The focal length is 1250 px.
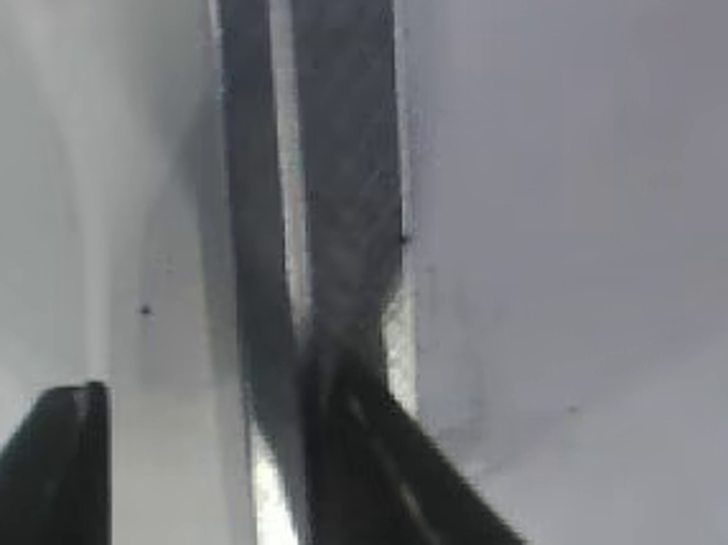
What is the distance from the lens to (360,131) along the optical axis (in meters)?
0.118

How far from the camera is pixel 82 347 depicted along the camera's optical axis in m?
0.129

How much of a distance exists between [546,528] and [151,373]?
47mm

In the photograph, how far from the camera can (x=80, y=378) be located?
0.429 ft

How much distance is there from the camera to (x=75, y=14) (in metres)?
0.113

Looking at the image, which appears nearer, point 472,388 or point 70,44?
point 70,44

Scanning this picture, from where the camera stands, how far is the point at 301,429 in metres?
0.131

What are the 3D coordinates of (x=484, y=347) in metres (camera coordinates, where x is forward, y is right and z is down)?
(0.134, 0.012, 0.008)

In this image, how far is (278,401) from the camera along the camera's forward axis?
0.130 meters

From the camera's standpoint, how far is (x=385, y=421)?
109mm

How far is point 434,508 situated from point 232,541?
0.179ft

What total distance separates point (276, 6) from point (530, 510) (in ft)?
0.212

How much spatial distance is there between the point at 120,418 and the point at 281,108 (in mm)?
41

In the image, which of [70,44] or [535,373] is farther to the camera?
[535,373]

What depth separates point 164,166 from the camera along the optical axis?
0.395 ft

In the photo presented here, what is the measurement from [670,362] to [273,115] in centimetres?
5.1

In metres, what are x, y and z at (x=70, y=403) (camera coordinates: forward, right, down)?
(0.108, -0.025, 0.011)

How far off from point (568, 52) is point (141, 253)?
0.046 metres

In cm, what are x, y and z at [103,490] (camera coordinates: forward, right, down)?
(10.6, -2.2, 1.8)

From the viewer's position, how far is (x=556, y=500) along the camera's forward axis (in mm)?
144
